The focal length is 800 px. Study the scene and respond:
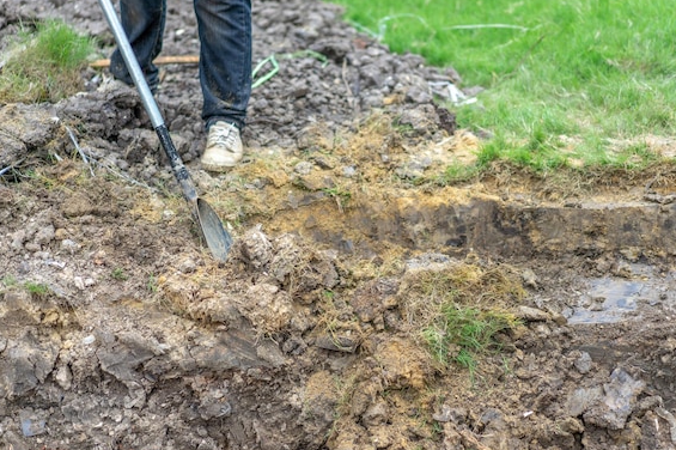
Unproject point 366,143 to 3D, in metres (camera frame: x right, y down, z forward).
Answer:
(0.14, -0.39, 3.82)

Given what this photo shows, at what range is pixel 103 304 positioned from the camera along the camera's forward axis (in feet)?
9.50

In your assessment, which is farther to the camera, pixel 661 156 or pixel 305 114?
pixel 305 114

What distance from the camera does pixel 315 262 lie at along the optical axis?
3.10 meters

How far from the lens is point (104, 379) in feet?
9.17

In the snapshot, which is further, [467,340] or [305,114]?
[305,114]

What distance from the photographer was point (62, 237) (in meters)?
3.11

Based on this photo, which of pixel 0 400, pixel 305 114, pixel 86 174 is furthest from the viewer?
pixel 305 114

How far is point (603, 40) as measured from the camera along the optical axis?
14.5ft

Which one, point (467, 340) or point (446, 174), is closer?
point (467, 340)

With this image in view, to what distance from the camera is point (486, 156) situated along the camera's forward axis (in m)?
3.61

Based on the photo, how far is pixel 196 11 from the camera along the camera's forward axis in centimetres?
363

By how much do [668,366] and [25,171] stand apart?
8.65ft

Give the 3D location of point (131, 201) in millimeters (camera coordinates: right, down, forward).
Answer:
(-865, -98, 3360)

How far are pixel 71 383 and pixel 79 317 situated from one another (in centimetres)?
23

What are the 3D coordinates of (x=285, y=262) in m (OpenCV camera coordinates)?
(-0.20, 0.14, 3.02)

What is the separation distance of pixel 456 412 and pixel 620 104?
193 centimetres

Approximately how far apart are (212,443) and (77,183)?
1.24 metres

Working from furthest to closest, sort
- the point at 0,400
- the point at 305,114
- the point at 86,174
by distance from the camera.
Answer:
the point at 305,114 → the point at 86,174 → the point at 0,400

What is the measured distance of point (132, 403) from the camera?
9.17 feet

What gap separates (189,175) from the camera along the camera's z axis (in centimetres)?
357

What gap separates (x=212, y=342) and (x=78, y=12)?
3.18 meters

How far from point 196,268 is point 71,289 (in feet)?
1.49
